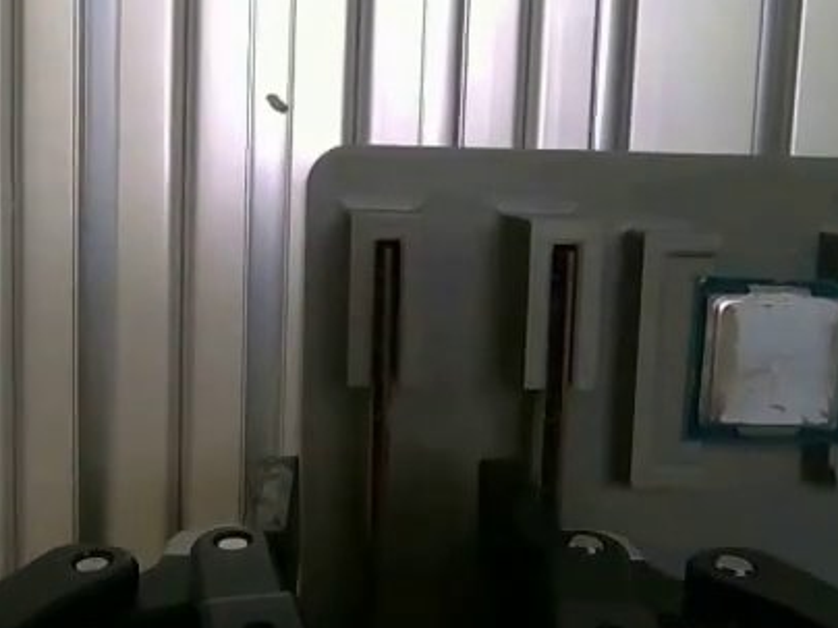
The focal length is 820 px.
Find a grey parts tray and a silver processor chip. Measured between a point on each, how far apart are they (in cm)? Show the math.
Grey parts tray: at (503, 305), depth ≈ 18.5 cm
Silver processor chip: at (774, 340), depth ≈ 17.8 cm
Difference in the image plane ≈ 5.9 cm
Depth difference = 18.5 - 17.8 = 0.7 cm
Straight-line distance = √(difference in the image plane² + depth difference²) = √(5.9² + 0.7²) = 5.9 cm
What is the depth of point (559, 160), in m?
0.185
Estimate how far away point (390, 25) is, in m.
0.188
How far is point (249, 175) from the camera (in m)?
0.191
